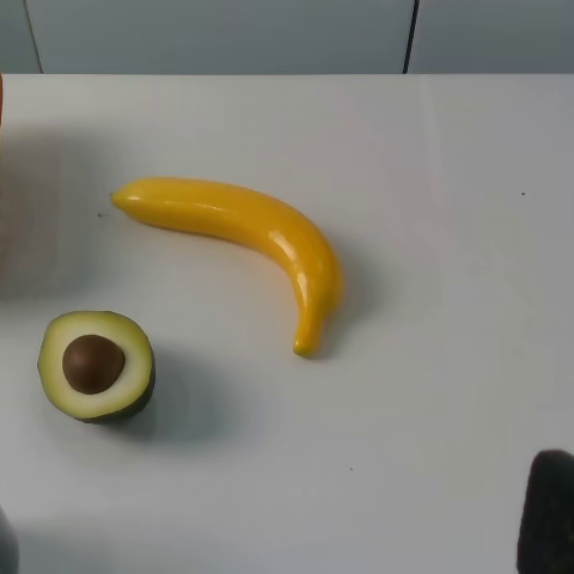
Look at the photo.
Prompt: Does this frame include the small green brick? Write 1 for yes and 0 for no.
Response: 0

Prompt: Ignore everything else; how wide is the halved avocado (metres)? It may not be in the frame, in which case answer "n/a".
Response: 0.065 m

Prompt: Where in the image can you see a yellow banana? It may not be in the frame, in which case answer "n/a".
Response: (246,233)

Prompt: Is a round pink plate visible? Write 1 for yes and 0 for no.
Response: 0

